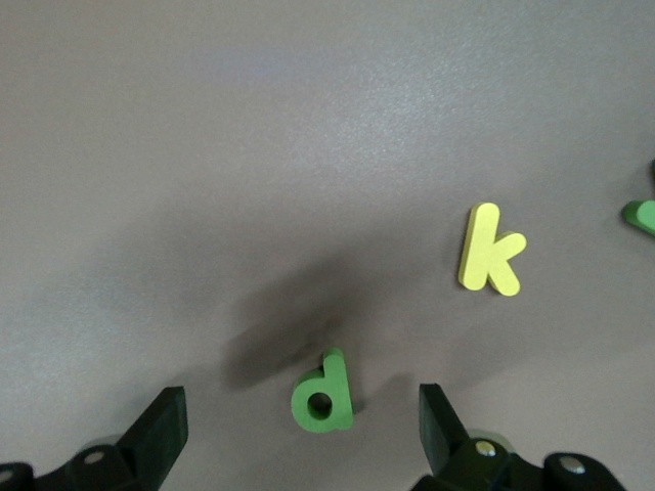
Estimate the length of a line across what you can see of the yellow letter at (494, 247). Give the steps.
Actual size ~ 2.1 cm
Edge pixels: (465, 243), (519, 252)
Size in pixels = sqrt((519 - 465)**2 + (252 - 243)**2) = 55 px
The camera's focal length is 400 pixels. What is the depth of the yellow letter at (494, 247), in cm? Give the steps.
Distance = focal length * actual size / size in pixels = 400 * 2.1 / 55 = 15.3 cm
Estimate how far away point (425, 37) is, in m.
0.145
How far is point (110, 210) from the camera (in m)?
0.156
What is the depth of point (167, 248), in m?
0.158
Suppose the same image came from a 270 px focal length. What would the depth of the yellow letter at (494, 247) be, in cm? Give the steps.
Distance = focal length * actual size / size in pixels = 270 * 2.1 / 55 = 10.3 cm
